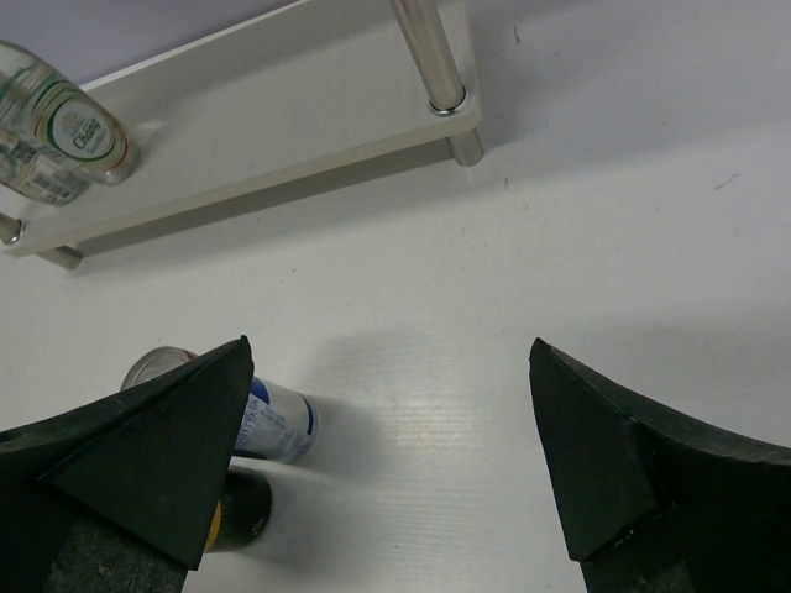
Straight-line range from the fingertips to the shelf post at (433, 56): 9.2 inches.
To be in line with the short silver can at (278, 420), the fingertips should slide 3.1 inches to the left.
